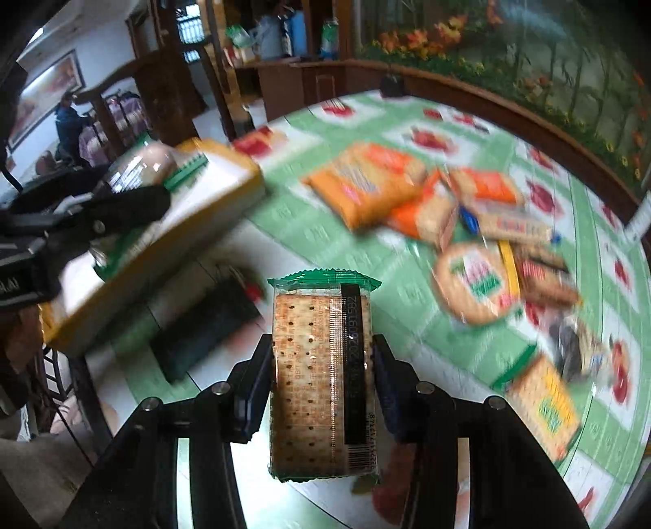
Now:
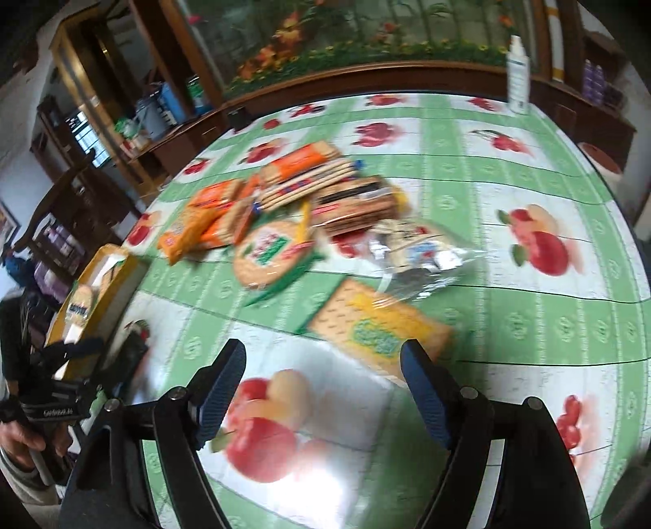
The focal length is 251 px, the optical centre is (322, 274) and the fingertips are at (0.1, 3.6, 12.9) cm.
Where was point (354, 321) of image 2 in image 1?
[542, 396]
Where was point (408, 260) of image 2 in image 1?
[588, 367]
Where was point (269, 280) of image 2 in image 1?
[478, 318]
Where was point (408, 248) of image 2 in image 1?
[590, 357]
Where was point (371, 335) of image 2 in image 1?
[548, 411]
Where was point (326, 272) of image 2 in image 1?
[516, 333]
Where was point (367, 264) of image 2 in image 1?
[543, 340]
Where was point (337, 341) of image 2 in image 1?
[530, 410]
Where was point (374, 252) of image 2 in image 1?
[560, 337]
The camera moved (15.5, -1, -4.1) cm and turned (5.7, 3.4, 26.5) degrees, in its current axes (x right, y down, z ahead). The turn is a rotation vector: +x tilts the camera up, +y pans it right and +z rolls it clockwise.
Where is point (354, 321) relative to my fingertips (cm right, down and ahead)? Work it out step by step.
Same point in image 1: (542, 396)
Lens distortion: too large to triangulate
Depth ≈ 15.5 cm
Right of the camera = (x - centre x) · depth / focal length = (354 - 322) · 15.5 / 251 = 2.0 cm
Down from the camera = (y - centre y) · depth / focal length = (321 - 274) · 15.5 / 251 = 2.9 cm
From the fingertips = (right, down, depth) - fingertips = (2.0, 2.9, 15.5) - (0.1, 3.6, 12.9) = (1.9, -0.7, 2.6) cm
Is that point where the fingertips would close? no
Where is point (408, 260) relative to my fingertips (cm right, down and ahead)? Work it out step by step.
Same point in image 1: (588, 367)
Lens distortion: too large to triangulate
Depth ≈ 14.5 cm
Right of the camera ≈ 5.2 cm
Down from the camera ≈ -0.9 cm
From the fingertips = (right, down, depth) - fingertips = (5.2, -0.9, 14.5) - (0.1, 3.6, 12.9) = (5.1, -4.5, 1.6) cm
Is that point where the fingertips would close? no
